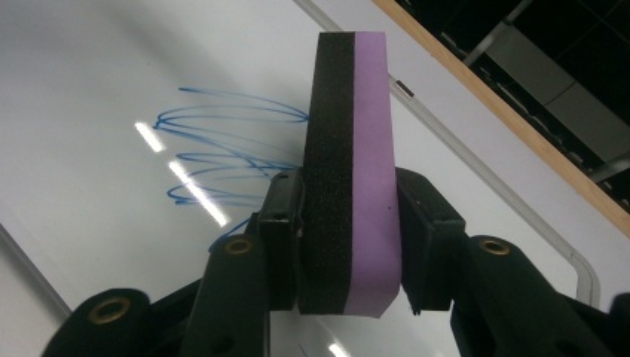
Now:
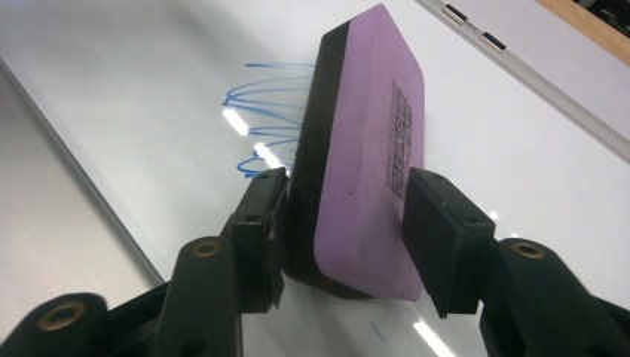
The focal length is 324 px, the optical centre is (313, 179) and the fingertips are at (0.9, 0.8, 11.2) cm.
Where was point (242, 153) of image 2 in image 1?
[173, 179]
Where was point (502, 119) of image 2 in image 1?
[411, 157]
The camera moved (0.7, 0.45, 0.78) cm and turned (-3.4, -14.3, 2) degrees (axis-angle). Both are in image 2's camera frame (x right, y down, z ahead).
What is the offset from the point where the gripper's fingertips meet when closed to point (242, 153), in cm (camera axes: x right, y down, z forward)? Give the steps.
In image 1: (173, 179)
Lens distortion: small
Corrected for the turn = (173, 179) rotated by (3.4, 14.3, -2) degrees = (261, 164)
Parallax in x = 261 - 242 = 19 px
Pixels from centre = 261 - 313 = -52 px
Depth = (focal length · move right - pixels from centre · move ahead) / parallax = (324 · 0.7 - (-52) · 0.78) / 19 = (226.8 - (-40.56)) / 19 = 267.36 / 19 = 14.1 cm
Right of the camera = (x - centre x) · depth / focal length = (242 - 313) · 14.1 / 324 = -3.1 cm
Down from the camera = (y - centre y) · depth / focal length = (153 - 179) · 14.1 / 324 = -1.1 cm
Offset = (right, down, depth) - fingertips = (-3.1, -1.1, 14.1) - (0.9, 0.8, 11.2) = (-4.0, -1.9, 2.9) cm
Is that point where the fingertips would close? no
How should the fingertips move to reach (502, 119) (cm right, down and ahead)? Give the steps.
In image 1: (411, 157)
Lens distortion: small
Corrected for the turn = (411, 157) rotated by (3.4, 14.3, -2) degrees = (508, 128)
Parallax in y = 128 - 119 = 9 px, too small to triangulate
Estimated depth ≈ 19.0 cm
Right of the camera = (x - centre x) · depth / focal length = (502 - 313) · 19.0 / 324 = 11.1 cm
Down from the camera = (y - centre y) · depth / focal length = (119 - 179) · 19.0 / 324 = -3.5 cm
Offset = (right, down, depth) - fingertips = (11.1, -3.5, 19.0) - (0.9, 0.8, 11.2) = (10.2, -4.3, 7.8) cm
Is that point where the fingertips would close? no
